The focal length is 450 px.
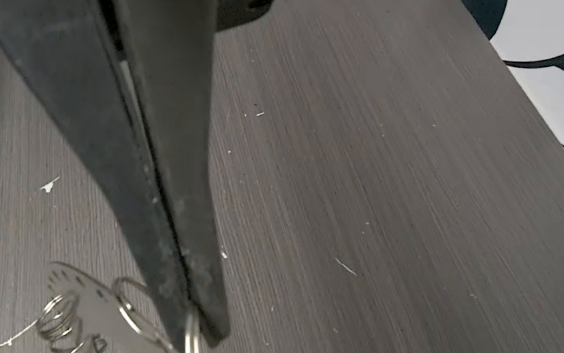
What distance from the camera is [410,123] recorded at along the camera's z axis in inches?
23.04

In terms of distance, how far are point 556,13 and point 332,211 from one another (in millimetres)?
428

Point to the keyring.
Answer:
[145, 349]

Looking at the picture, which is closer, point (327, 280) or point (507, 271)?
point (327, 280)

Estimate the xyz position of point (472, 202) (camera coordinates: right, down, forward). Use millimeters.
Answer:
(197, 28, 539)

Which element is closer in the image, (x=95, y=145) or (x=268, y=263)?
(x=95, y=145)

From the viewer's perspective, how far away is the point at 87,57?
7.0 cm

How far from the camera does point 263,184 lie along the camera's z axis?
18.45 inches

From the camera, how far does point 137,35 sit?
0.072 metres

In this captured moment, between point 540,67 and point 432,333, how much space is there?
43.0 centimetres

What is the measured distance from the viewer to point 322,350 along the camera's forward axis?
0.390 meters

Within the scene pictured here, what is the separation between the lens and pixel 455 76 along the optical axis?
2.175 feet

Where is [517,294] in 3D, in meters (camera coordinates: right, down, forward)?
(0.219, 0.108, 0.486)

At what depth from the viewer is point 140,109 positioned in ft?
0.251

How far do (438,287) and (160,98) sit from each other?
434 millimetres

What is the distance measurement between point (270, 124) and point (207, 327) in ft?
1.440

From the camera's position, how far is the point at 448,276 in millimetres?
474

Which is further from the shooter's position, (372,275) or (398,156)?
(398,156)
